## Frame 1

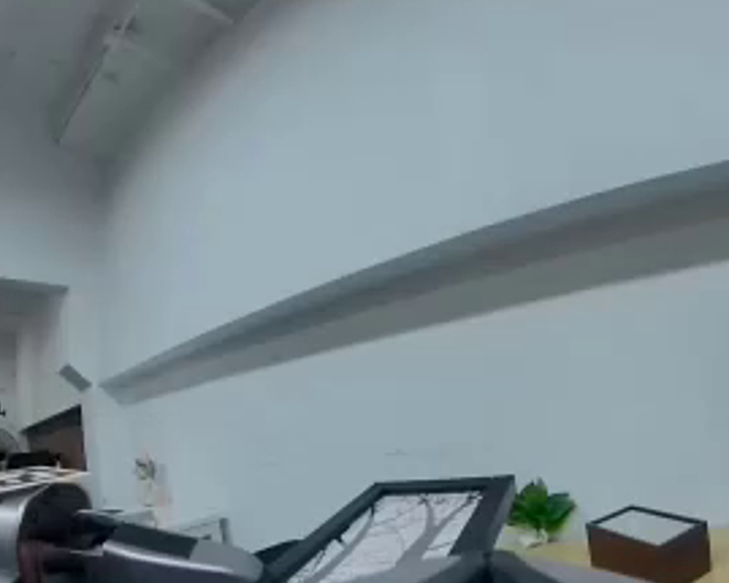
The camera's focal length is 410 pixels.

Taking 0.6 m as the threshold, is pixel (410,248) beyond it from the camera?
Yes

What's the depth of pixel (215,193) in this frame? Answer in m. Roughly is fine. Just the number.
1.8

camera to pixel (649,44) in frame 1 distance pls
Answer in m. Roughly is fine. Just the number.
0.7

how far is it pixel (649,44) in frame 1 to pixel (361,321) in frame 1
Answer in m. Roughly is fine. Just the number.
1.1

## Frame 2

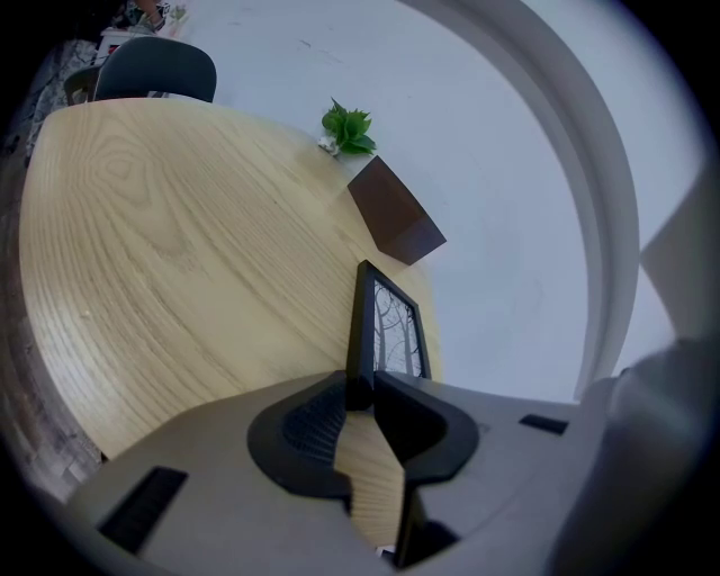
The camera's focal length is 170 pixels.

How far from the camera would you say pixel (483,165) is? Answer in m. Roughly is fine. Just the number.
0.4

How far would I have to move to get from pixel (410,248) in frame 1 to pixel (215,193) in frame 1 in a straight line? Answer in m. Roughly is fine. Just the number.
1.1

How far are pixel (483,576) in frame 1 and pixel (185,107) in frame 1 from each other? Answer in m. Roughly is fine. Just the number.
2.7

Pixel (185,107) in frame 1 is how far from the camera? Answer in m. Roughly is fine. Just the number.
2.3

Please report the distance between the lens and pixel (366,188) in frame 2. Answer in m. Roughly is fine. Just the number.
0.3

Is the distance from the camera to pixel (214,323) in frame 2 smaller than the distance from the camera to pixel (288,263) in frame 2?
Yes

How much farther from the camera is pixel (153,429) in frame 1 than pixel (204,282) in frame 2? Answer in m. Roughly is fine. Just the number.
2.3

